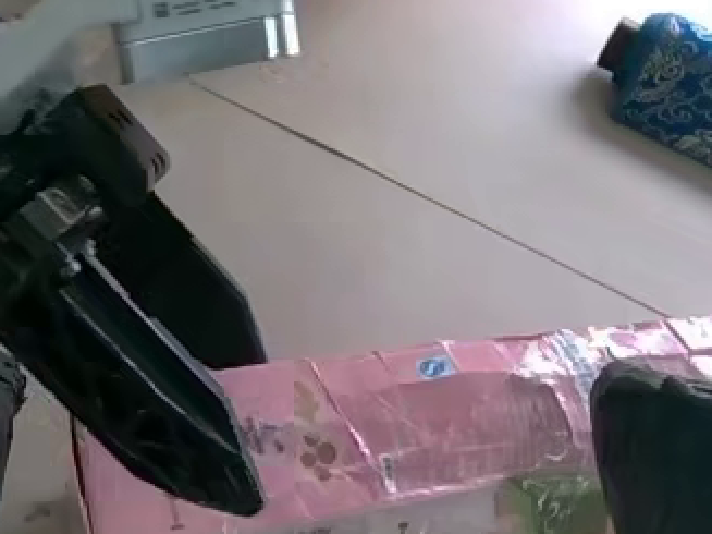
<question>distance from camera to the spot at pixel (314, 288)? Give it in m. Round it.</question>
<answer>Seen from the camera, the spot at pixel (314, 288) lies at a depth of 0.32 m.</answer>
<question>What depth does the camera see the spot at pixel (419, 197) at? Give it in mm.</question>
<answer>The camera is separated from the spot at pixel (419, 197) by 373 mm.</answer>
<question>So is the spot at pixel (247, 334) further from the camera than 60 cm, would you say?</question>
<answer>no</answer>
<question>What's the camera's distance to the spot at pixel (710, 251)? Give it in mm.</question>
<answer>Seen from the camera, the spot at pixel (710, 251) lies at a depth of 399 mm.</answer>
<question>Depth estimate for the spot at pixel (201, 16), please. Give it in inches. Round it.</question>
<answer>The camera is separated from the spot at pixel (201, 16) by 6 in.</answer>
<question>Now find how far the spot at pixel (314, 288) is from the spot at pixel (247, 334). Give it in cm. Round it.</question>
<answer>Measured in 3D, the distance from the spot at pixel (247, 334) to the spot at pixel (314, 288) is 8 cm.</answer>
